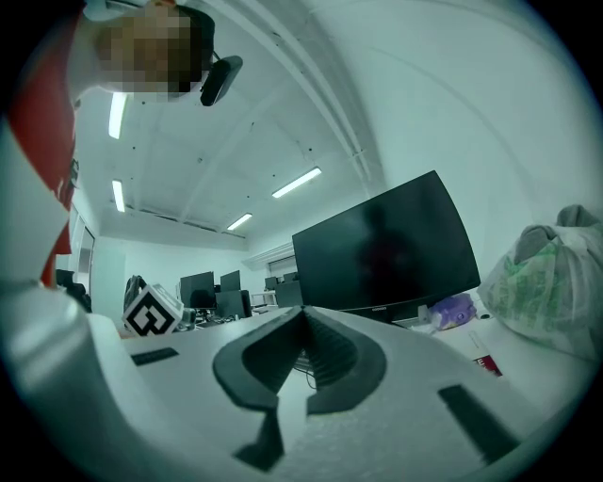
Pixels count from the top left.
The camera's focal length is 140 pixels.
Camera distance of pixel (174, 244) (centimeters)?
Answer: Roughly 367.5 cm
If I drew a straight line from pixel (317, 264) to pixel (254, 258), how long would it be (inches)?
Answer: Roughly 206.1 in
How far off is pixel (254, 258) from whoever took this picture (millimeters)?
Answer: Roughly 5369 mm
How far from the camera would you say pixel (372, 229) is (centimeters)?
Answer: Roughly 44.7 cm
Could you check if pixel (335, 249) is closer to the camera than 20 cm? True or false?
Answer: False
